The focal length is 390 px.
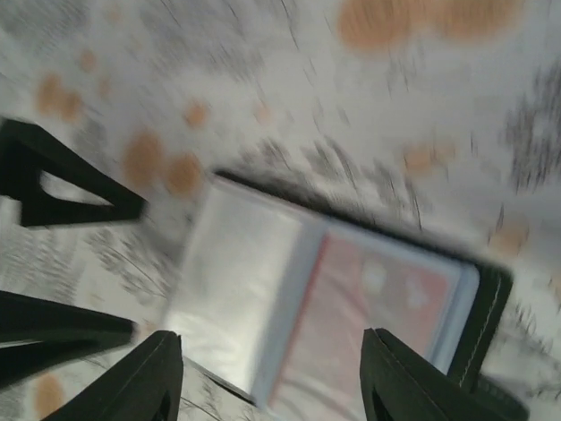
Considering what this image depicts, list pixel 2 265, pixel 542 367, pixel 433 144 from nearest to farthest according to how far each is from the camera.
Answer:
pixel 542 367 < pixel 433 144 < pixel 2 265

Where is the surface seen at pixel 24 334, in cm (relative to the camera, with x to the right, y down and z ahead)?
(-9.9, 4.8, 14.3)

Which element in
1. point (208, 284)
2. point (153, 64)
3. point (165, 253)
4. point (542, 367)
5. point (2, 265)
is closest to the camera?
point (542, 367)

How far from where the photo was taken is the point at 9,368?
0.531ft

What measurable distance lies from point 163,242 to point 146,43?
5.66 inches

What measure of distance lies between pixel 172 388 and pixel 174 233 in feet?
0.52

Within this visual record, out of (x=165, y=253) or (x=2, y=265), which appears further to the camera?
(x=2, y=265)

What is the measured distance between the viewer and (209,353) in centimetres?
19.3

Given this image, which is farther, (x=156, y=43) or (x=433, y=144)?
(x=156, y=43)

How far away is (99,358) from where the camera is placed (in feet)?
0.84

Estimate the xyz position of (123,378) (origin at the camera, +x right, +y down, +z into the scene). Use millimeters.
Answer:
(-28, 30, 67)

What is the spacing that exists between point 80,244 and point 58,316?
0.466ft

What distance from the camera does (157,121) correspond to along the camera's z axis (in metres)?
0.26

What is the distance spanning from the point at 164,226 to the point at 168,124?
0.07 metres

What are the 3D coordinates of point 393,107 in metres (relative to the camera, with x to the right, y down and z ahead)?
(0.051, -0.047, 0.178)

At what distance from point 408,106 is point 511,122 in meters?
0.04

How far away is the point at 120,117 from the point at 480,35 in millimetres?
229

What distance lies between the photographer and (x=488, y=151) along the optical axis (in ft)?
0.51

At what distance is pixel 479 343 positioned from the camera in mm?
146

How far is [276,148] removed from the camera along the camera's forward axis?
20.6 centimetres

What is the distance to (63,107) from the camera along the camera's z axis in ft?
1.03

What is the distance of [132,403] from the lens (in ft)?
0.21

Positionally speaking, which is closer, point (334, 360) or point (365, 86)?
point (334, 360)
